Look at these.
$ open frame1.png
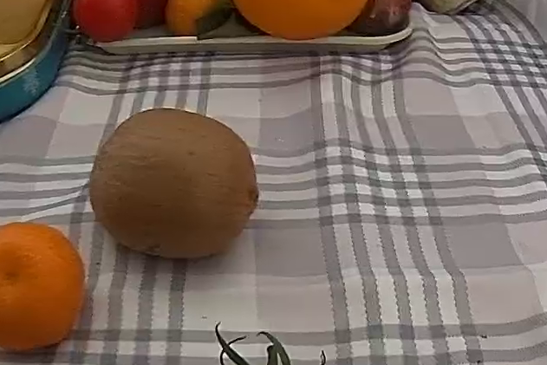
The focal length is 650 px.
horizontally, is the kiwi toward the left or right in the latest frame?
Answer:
left
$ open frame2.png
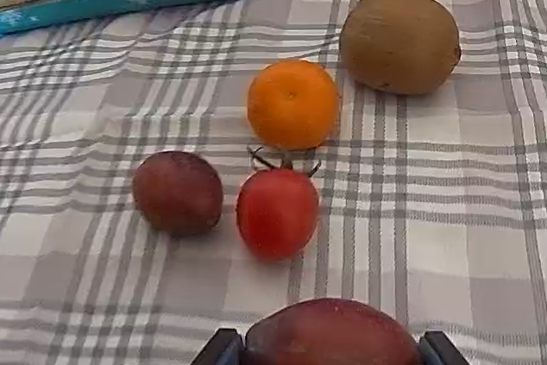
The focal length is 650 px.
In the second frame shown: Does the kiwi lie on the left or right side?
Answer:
right
